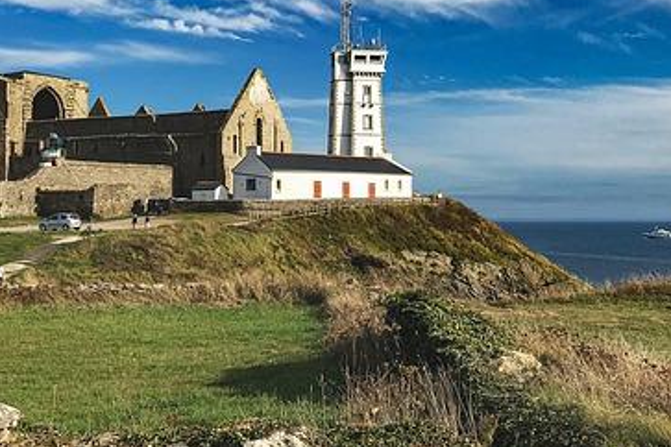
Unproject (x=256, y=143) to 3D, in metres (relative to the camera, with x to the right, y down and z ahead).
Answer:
(-5.46, -5.51, 62.11)

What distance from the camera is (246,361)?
15346 millimetres

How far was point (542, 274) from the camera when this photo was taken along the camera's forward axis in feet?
166

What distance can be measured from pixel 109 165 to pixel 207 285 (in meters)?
27.6

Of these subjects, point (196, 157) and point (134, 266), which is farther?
point (196, 157)

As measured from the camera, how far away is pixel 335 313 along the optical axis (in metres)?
20.5

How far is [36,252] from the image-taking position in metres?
31.5

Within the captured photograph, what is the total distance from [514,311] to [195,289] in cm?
921

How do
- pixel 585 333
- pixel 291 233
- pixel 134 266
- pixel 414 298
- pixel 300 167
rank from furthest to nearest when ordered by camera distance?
pixel 300 167 > pixel 291 233 > pixel 134 266 > pixel 585 333 > pixel 414 298

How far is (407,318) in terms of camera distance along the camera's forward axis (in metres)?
14.8

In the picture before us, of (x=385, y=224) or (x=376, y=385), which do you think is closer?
(x=376, y=385)

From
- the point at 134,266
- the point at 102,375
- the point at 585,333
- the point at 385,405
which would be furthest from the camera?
the point at 134,266

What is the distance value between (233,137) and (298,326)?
40.5 m

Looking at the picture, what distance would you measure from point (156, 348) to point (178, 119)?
46.0 m

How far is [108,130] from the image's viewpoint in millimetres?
62049

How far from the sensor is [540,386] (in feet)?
33.2

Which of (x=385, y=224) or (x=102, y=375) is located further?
(x=385, y=224)

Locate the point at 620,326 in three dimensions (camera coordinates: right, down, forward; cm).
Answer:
(675, 241, 2227)

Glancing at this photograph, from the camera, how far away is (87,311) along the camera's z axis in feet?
74.4

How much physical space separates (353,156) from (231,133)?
12213 millimetres

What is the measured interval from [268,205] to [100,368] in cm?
3560

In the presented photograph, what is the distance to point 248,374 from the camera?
46.1 feet

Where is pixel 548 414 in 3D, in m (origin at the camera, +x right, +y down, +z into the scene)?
(1.93, 1.73, 8.57)
